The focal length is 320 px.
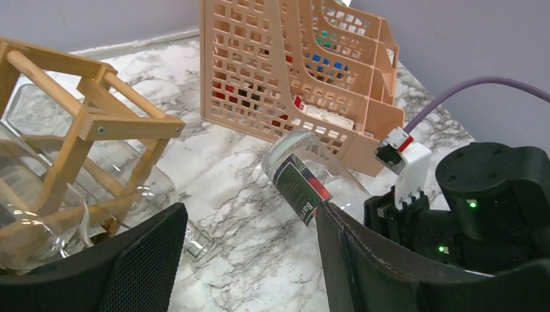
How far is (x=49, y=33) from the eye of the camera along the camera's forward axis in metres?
0.548

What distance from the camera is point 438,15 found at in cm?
68.8

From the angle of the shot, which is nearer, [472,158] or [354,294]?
[354,294]

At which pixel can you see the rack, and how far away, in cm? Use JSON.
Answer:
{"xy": [89, 121], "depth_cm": 23.8}

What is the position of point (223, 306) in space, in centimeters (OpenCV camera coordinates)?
(-6.7, 19.3, 40.1)

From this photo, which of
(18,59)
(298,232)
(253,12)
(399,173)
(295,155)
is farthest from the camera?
(298,232)

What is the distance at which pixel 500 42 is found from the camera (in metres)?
0.603

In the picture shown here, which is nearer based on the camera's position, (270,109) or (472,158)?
(472,158)

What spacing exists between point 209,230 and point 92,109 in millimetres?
255

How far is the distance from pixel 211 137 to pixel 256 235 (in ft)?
0.604

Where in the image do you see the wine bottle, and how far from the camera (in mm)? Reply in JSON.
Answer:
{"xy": [301, 183], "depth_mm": 401}

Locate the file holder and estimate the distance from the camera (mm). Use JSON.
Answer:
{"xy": [297, 68], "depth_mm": 520}

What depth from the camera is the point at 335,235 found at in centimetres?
11.2

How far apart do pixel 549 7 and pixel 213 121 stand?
1.882 ft

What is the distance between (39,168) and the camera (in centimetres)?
24.5

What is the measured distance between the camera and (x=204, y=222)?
0.457 meters

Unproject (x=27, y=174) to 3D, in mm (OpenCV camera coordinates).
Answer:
(-190, 14, 238)

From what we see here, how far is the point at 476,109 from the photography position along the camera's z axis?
672 mm

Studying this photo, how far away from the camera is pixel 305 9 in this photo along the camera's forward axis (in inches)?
20.67

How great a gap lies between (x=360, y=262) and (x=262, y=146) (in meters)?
0.468
